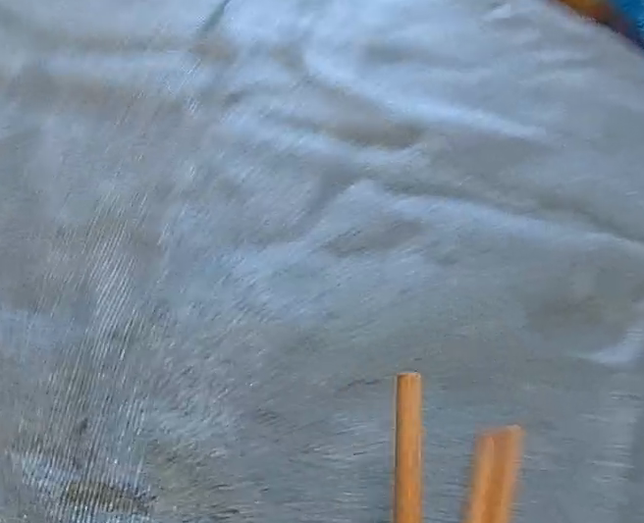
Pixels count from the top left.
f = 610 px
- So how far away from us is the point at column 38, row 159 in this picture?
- 18.9 cm.
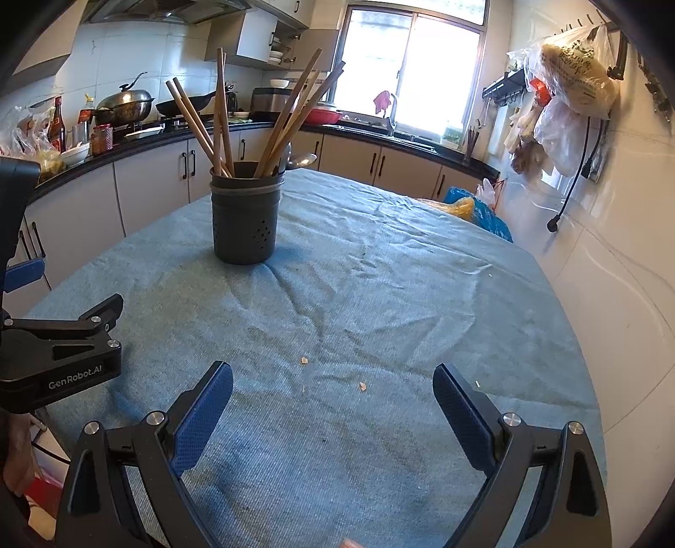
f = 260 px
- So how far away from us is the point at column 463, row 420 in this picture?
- 8.0 cm.
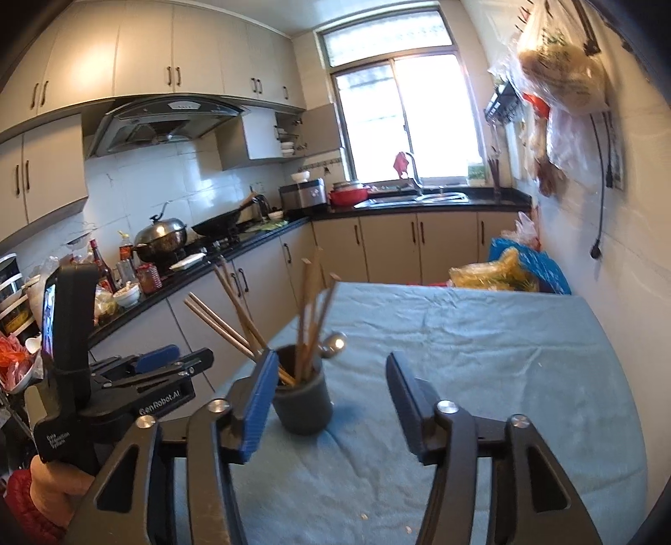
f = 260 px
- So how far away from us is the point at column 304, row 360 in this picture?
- 25.3 cm.
